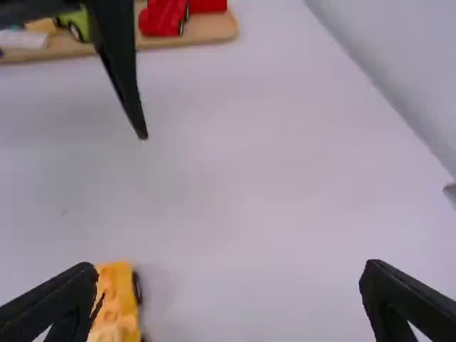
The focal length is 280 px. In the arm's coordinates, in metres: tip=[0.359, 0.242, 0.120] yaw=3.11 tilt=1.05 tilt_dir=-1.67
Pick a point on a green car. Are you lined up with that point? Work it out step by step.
Green car: at (75, 21)
Spot straight below the gripper: (207, 325)
Gap right in the picture ≈ -0.193 m
Gap up in the picture ≈ 0.349 m
Picture right, in the arm's axes = (cos(yaw), sin(yaw)) = (cos(3.11), sin(3.11)) = (-1.000, 0.032)
Picture up, in the arm's axes = (-sin(yaw), cos(yaw)) = (-0.032, -1.000)
Move = gap right * picture right + gap up * picture up = -0.193 * (-1.000, 0.032) + 0.349 * (-0.032, -1.000) = (0.182, -0.355) m
New position = tip + move = (0.359, 0.242) + (0.182, -0.355) = (0.541, -0.113) m
Length of the move = sqrt(0.182^2 + (-0.355)^2) = 0.399 m
Lined up (within 0.02 m)? 0.399 >= 0.02, so no
